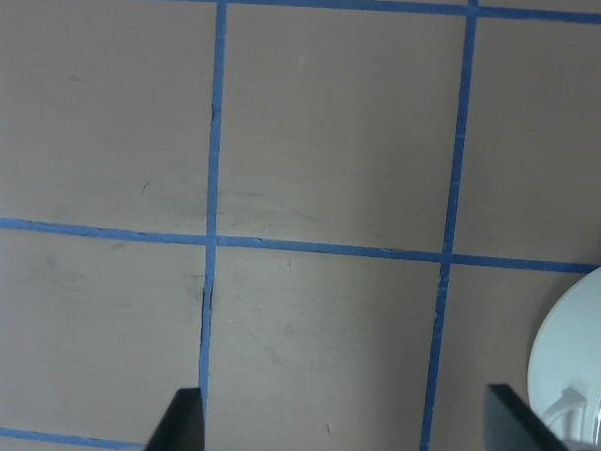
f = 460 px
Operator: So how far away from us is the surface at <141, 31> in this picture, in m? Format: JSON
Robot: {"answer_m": 0.454}
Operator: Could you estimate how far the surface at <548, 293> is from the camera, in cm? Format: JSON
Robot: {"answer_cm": 45.6}
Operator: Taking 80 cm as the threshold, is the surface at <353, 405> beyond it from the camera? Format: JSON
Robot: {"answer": false}
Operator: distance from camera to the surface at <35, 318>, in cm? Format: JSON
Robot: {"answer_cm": 49.4}
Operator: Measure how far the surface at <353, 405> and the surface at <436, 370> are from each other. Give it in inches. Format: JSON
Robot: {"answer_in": 3.7}
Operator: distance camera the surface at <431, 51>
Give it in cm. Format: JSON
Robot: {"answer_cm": 43.9}
